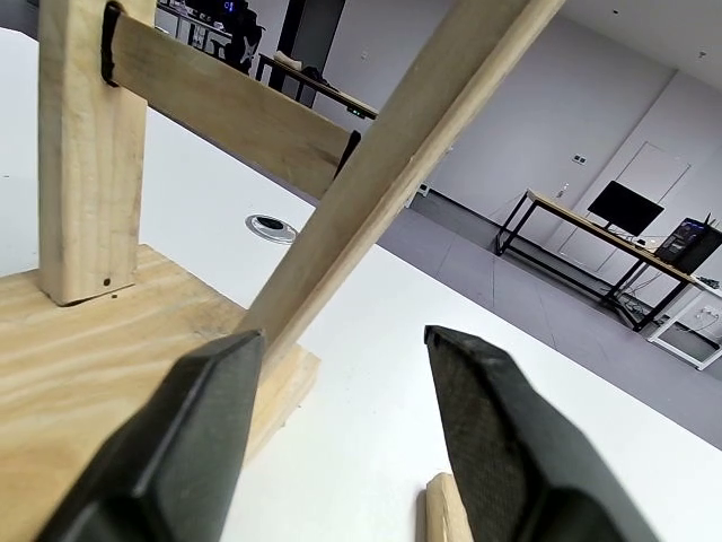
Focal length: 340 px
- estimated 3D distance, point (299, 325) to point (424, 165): 7 centimetres.
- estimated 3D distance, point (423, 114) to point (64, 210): 15 centimetres.
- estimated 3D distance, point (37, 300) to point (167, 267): 6 centimetres.
